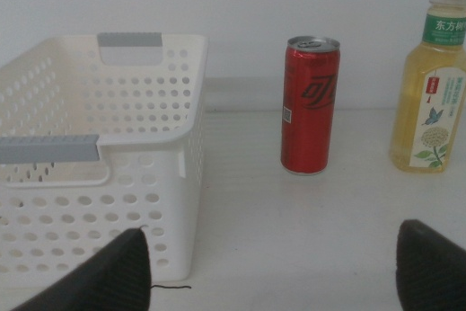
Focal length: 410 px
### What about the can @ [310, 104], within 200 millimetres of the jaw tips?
No.

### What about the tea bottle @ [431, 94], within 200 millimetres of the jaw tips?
No.

